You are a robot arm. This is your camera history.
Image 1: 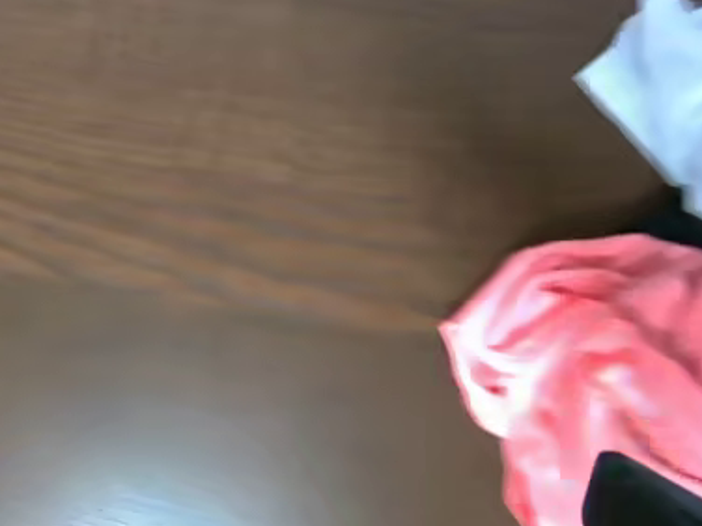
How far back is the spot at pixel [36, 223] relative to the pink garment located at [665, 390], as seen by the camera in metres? The additional distance from the camera to the spot at pixel [36, 223], beyond the pink garment located at [665, 390], is 0.070 metres.
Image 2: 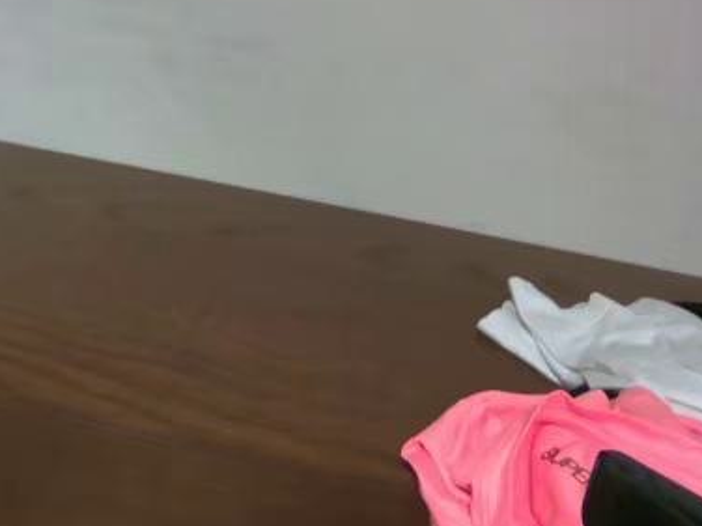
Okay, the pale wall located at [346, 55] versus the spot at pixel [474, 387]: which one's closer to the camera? Between the pale wall located at [346, 55] and the spot at pixel [474, 387], the one closer to the camera is the spot at pixel [474, 387].
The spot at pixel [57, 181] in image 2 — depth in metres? The picture puts the spot at pixel [57, 181] in image 2 at a depth of 0.558 metres.
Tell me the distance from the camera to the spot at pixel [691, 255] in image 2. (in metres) The estimated depth of the spot at pixel [691, 255] in image 2 from the camera is 0.624 metres.
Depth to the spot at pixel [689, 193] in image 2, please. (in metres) The range from the camera to the spot at pixel [689, 193] in image 2 is 0.595 metres.
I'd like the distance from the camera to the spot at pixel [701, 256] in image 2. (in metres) From the look of it, the spot at pixel [701, 256] in image 2 is 0.624 metres from the camera.
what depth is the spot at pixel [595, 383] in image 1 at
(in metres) The spot at pixel [595, 383] in image 1 appears at a camera distance of 0.292 metres.
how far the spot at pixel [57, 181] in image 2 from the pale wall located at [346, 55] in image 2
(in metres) Going straight from the spot at pixel [57, 181] in image 2 to the pale wall located at [346, 55] in image 2 covers 0.299 metres.
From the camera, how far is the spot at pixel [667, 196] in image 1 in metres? The spot at pixel [667, 196] in image 1 has a depth from the camera of 0.360 metres.
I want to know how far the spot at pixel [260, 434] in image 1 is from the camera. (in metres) The distance between the lens and the spot at pixel [260, 434] in image 1 is 0.329 metres.
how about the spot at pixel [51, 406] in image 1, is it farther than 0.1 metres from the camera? Yes.
